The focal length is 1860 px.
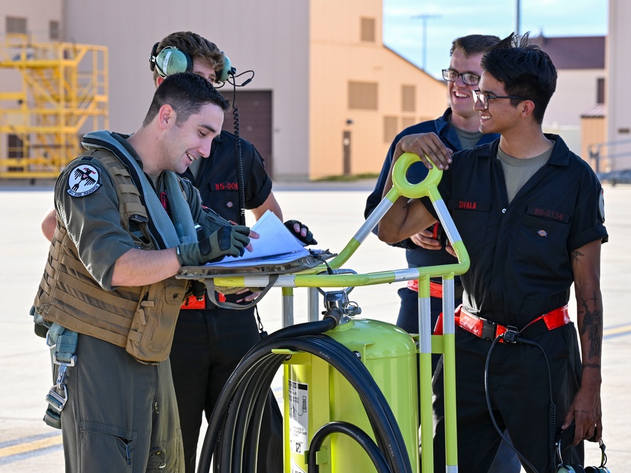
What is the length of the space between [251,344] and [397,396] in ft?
6.59

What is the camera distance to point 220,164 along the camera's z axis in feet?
26.1

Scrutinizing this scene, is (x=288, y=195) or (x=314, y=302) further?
(x=288, y=195)

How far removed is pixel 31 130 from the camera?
77.2m

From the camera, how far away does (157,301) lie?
5725 millimetres

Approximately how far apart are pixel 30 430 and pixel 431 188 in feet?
17.0

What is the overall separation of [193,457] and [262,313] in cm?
952

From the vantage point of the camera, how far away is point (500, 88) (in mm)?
6486

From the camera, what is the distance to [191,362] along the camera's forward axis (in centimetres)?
756

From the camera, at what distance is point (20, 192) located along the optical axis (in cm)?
6280

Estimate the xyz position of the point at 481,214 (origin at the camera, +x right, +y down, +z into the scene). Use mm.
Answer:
(589, -78, 6607)

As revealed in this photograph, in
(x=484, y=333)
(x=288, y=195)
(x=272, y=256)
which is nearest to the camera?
(x=272, y=256)

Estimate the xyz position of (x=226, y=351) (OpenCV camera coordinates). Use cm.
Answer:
(-36, 47, 759)

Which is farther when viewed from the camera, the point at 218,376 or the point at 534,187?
the point at 218,376

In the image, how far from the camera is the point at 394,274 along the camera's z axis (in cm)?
553

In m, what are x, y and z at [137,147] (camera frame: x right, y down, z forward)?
(-0.56, -0.28, 5.90)

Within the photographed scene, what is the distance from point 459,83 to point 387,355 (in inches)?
110

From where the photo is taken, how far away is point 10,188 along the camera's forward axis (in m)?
70.6

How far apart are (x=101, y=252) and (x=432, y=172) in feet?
4.33

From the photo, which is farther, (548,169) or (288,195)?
(288,195)

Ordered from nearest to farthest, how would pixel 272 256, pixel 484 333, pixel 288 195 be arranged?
1. pixel 272 256
2. pixel 484 333
3. pixel 288 195

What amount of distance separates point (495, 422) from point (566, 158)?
95 cm

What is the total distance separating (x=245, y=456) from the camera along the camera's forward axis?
20.7ft
